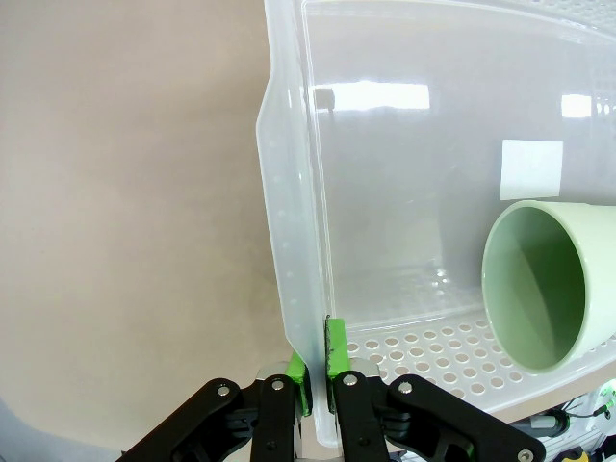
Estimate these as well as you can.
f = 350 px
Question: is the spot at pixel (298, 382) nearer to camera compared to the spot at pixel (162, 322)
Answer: Yep.

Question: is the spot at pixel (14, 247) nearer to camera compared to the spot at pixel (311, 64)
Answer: Nope.

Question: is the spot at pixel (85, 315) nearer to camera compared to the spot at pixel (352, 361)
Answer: Nope.

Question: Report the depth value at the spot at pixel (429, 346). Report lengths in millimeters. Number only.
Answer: 198

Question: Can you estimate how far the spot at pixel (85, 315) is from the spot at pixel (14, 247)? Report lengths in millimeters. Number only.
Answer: 81

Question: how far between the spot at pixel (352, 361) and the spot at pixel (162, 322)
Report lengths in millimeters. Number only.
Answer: 158

